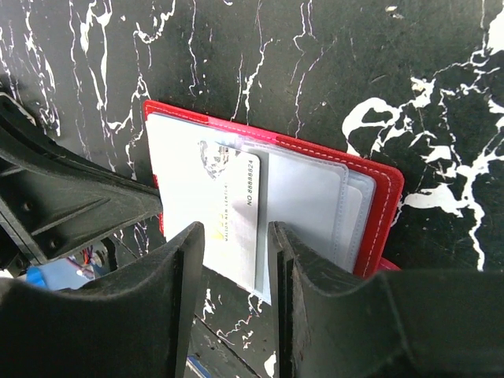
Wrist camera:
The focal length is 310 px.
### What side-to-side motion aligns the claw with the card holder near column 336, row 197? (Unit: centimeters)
4.2 right

